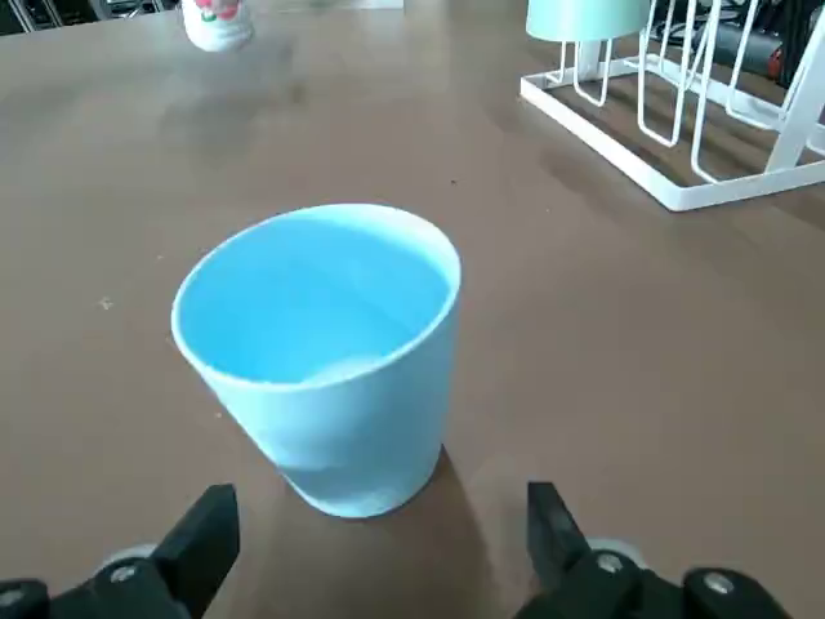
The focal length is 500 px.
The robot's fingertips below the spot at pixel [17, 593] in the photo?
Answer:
No
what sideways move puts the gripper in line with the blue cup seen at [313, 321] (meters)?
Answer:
Left: 0.027 metres
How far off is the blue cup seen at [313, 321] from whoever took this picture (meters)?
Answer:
0.175 metres
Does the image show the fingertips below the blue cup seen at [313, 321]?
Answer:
Yes
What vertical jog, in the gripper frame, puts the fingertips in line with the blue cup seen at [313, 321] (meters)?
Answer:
Up: 0.048 metres
